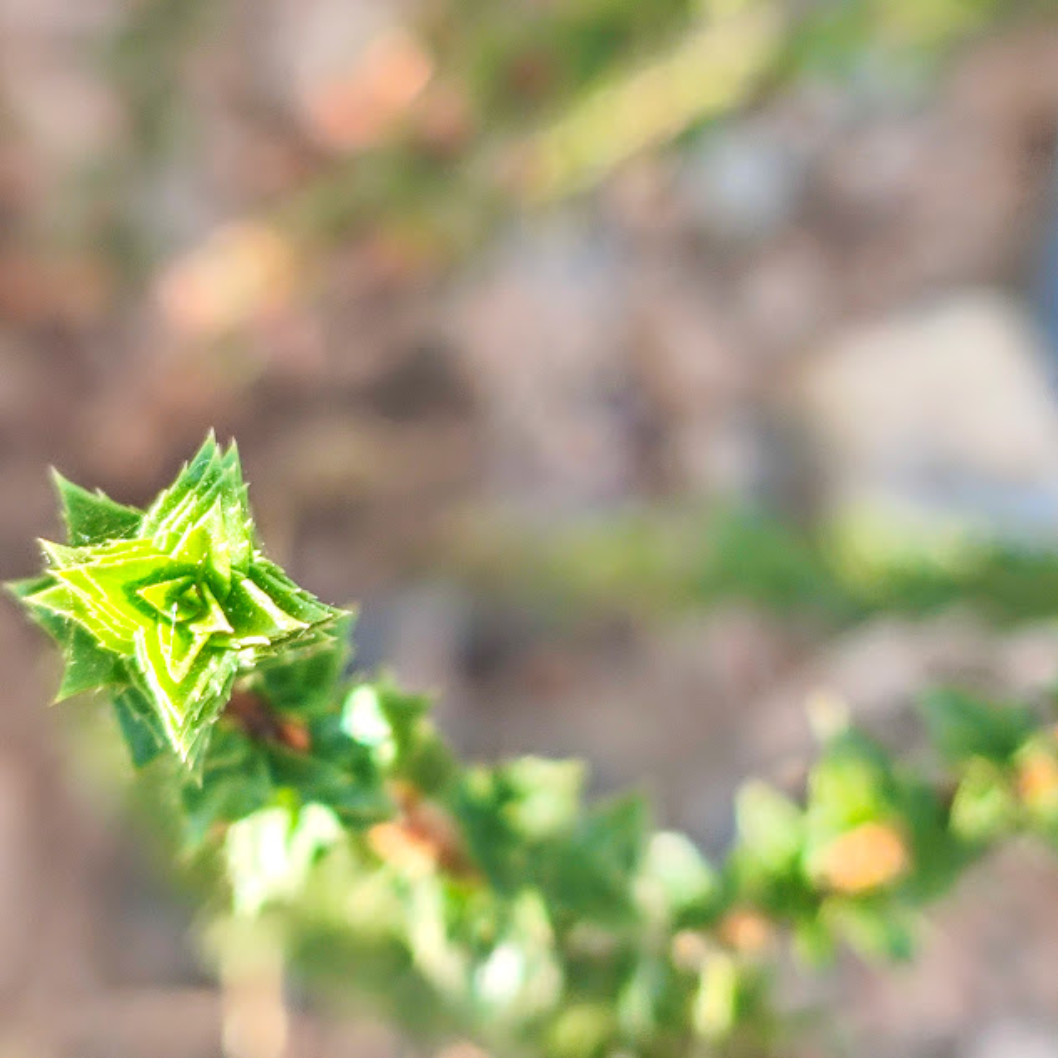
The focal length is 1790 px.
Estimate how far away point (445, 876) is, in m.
0.11
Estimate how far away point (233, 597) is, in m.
0.08
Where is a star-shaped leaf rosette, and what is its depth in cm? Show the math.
Position in the image: (169, 600)
Edges: (55, 483), (283, 657)
Span in the image = sqrt((283 - 55)**2 + (657 - 483)**2) = 287 px
True span ~ 1.2 cm
Distance = focal length * true span / span in the image = 1790 * 1.2 / 287 = 7.5 cm
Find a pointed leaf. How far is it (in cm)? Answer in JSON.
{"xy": [94, 513], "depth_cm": 8.1}
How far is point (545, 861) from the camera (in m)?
0.11
